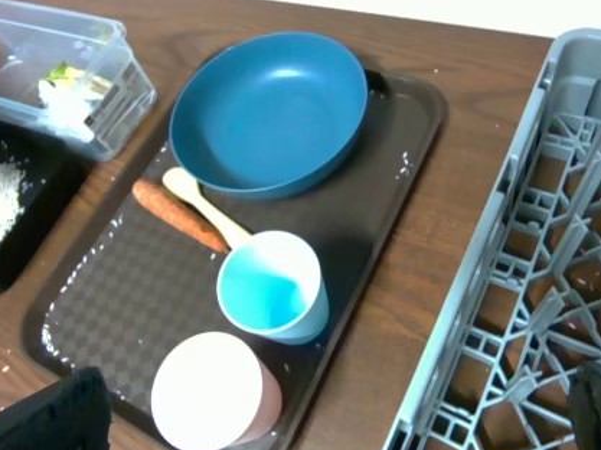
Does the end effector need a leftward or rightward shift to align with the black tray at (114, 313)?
Left
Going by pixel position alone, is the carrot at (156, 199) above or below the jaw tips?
Above
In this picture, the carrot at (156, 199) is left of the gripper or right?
Left
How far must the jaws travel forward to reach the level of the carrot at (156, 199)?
36.3 cm
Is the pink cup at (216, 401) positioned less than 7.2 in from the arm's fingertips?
No
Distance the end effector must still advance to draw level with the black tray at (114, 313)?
30.1 cm
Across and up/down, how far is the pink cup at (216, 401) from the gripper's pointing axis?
7.5 cm to the left, 15.5 cm down
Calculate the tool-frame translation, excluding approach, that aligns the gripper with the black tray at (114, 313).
20.8 cm to the left, 18.3 cm down
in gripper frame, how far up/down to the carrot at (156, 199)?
9.0 cm down
